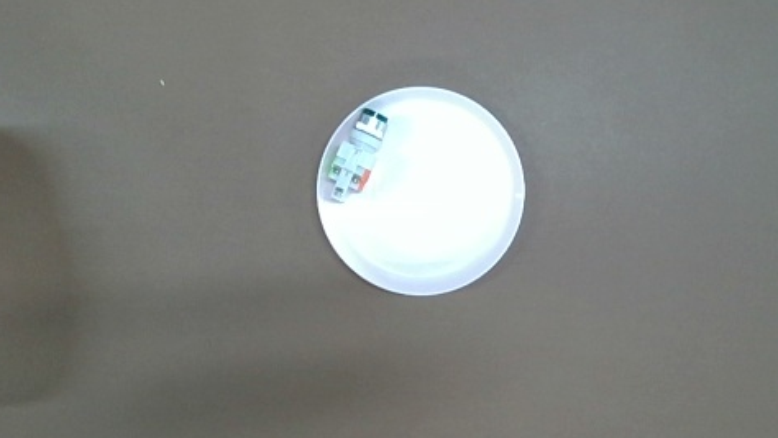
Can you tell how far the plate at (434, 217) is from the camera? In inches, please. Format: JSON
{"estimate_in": 23}

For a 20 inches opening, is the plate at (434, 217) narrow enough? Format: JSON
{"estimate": true}

